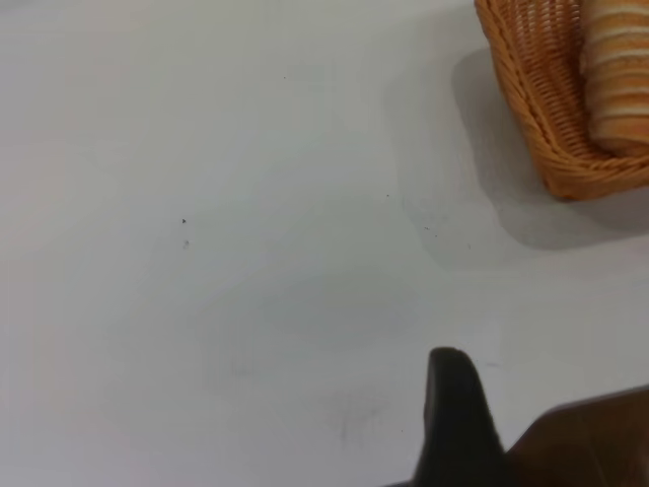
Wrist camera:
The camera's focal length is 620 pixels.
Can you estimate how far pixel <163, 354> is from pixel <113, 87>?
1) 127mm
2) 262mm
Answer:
2)
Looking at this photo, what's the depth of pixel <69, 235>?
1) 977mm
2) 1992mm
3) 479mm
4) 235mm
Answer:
3)
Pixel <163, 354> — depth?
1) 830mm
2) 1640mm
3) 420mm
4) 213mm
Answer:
3)
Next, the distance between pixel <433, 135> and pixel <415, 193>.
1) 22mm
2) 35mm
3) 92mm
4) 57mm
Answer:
4)
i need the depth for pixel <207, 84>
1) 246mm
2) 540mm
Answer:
2)
